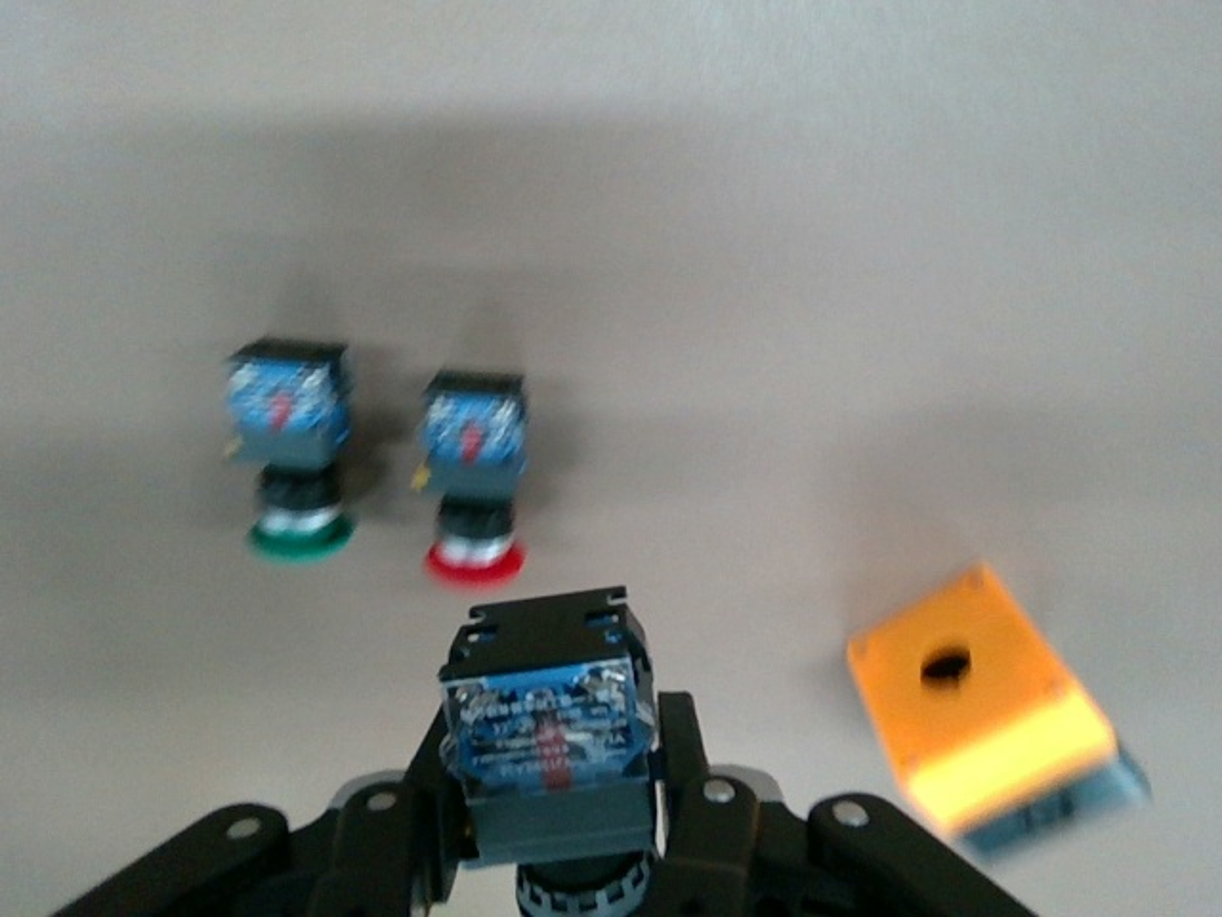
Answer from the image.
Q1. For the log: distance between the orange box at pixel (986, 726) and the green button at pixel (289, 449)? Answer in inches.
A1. 10.7in

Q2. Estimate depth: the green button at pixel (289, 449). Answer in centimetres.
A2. 26.7cm

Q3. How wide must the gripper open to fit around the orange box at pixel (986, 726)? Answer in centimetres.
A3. 7.4cm

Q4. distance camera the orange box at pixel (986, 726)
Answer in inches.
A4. 10.5in

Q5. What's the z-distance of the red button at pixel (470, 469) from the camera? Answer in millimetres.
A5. 270mm

